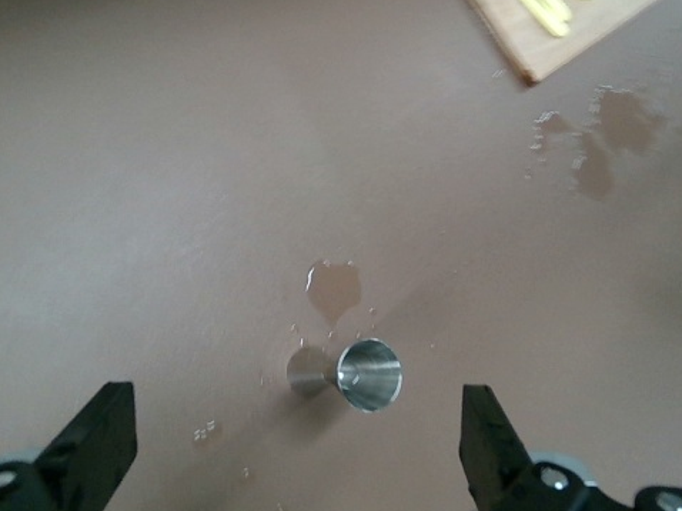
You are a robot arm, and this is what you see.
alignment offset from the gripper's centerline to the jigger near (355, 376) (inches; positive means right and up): 0.9, -3.4
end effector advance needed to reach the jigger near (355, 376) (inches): 8.1
